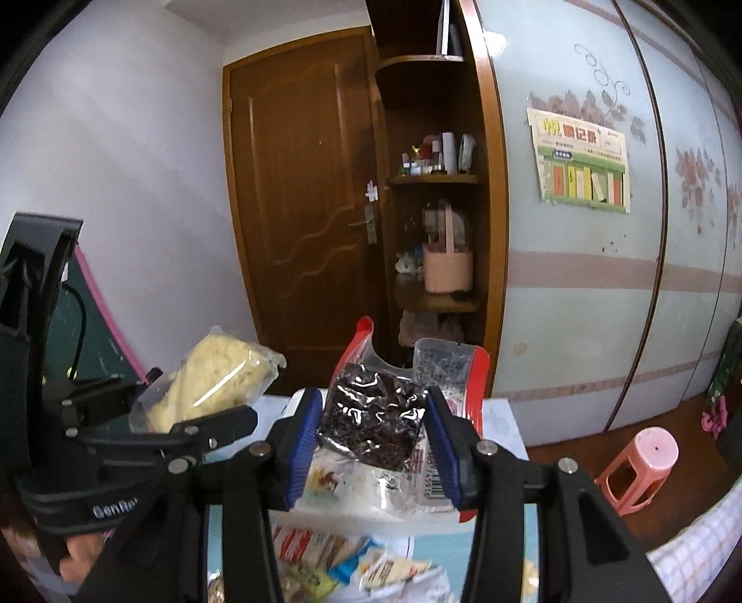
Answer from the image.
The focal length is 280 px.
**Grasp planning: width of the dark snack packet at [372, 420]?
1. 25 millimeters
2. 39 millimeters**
2. 39 millimeters

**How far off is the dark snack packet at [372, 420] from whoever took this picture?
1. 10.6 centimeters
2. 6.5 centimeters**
1. 10.6 centimeters

